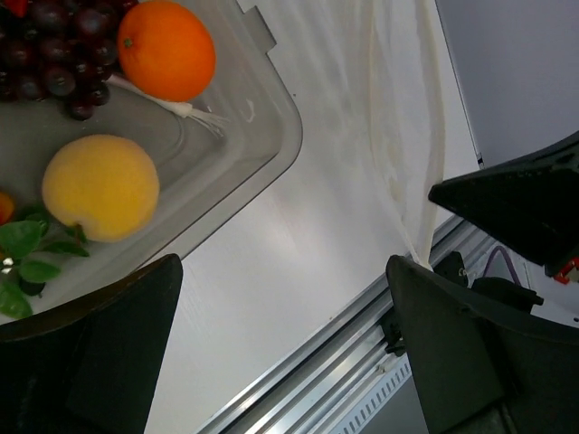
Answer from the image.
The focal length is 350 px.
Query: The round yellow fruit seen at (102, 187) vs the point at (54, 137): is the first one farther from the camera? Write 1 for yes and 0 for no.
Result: 0
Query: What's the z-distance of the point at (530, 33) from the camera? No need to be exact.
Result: About 54 centimetres.
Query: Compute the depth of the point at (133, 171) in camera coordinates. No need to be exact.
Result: About 26 centimetres.
